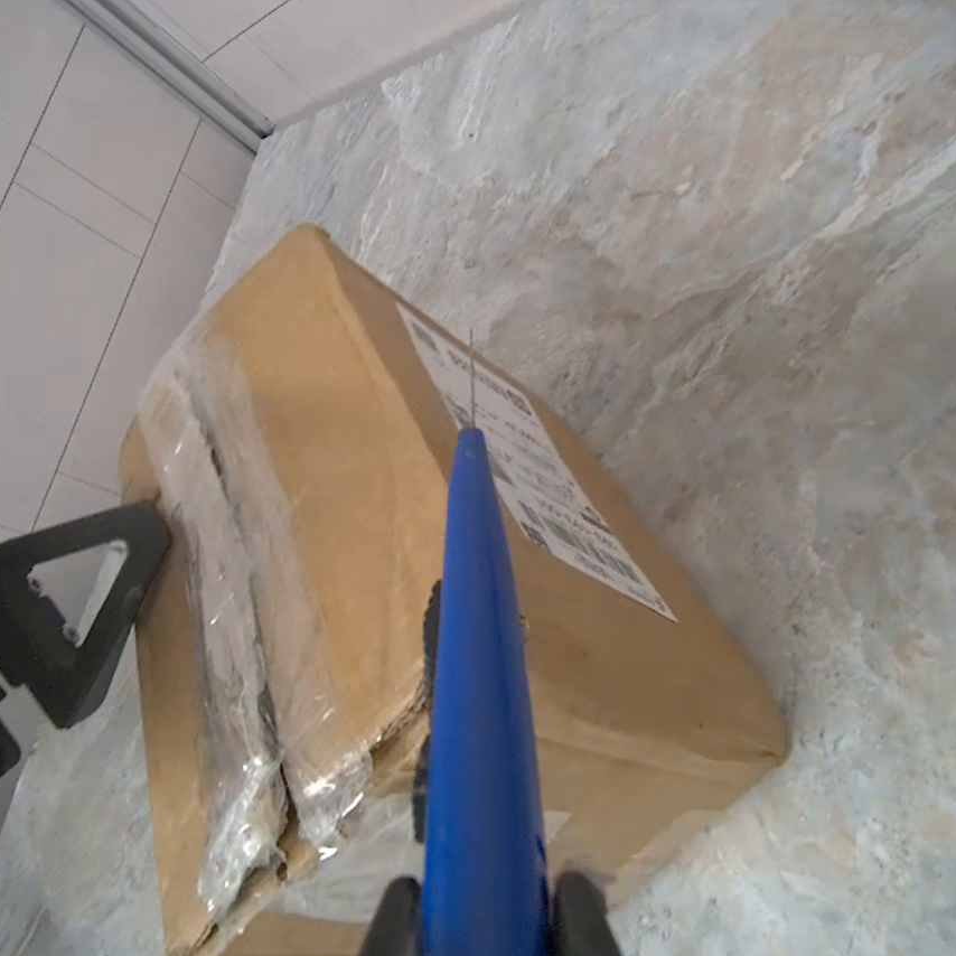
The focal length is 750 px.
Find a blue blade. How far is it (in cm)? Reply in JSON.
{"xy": [485, 864], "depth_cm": 7.8}
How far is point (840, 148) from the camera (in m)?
0.32
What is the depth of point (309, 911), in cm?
17.9
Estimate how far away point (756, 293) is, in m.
0.32
